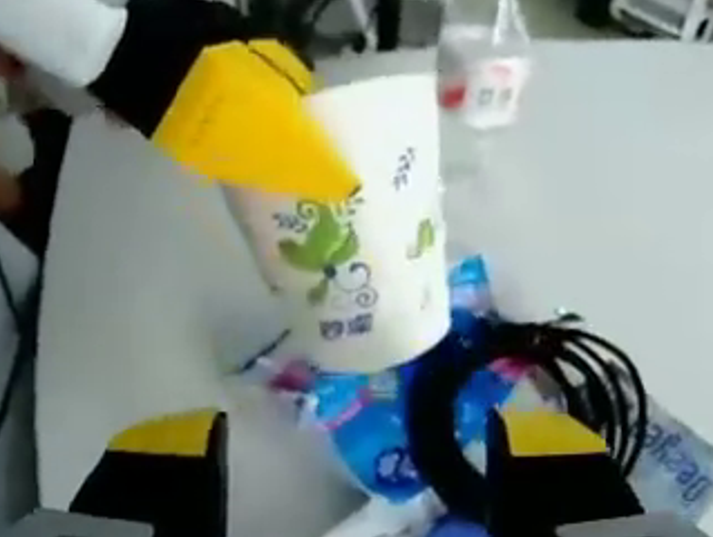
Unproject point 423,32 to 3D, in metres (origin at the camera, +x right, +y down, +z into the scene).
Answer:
(0.218, -0.737, 1.347)

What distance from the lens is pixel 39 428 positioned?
0.651ft

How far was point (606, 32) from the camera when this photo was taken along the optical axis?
267.7 cm

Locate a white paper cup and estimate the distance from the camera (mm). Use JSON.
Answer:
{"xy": [365, 238], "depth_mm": 122}

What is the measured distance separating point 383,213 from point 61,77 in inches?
3.34

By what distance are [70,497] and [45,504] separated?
0.01m

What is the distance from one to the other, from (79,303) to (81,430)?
0.09 m

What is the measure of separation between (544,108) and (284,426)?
387 mm

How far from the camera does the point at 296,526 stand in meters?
0.18

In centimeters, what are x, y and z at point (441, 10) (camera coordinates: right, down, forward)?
(27.3, -79.5, 129.8)

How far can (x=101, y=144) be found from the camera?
367 mm

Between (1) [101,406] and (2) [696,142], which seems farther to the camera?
(2) [696,142]

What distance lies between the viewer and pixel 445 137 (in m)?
0.31

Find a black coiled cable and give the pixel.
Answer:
[533,372]

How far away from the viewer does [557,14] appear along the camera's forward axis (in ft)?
9.65

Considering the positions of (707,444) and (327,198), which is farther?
(707,444)

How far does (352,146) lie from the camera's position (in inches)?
4.40

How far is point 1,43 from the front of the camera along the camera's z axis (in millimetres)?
73

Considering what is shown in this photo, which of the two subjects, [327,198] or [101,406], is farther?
[101,406]
